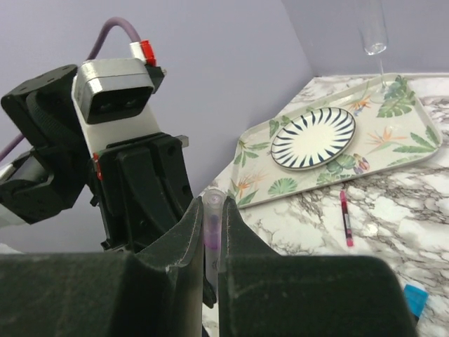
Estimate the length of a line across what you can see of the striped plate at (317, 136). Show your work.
True size: about 20.1 cm
Edge pixels: (273, 159), (353, 119)
Apparent size = sqrt((353 - 273)^2 + (159 - 119)^2) = 89 px
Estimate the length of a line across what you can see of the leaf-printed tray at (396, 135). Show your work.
True size: about 45.3 cm
Edge pixels: (233, 167), (424, 111)
Apparent size = sqrt((424 - 233)^2 + (167 - 111)^2) = 199 px
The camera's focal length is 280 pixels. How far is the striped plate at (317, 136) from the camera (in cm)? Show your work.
Distance = focal length * true size / apparent size = 280 * 20.1 / 89 = 63.2 cm
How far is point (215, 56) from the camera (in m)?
0.737
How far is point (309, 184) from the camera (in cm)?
57.6
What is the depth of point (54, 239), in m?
0.671
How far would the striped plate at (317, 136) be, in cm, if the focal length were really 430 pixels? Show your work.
Distance = focal length * true size / apparent size = 430 * 20.1 / 89 = 97.1 cm
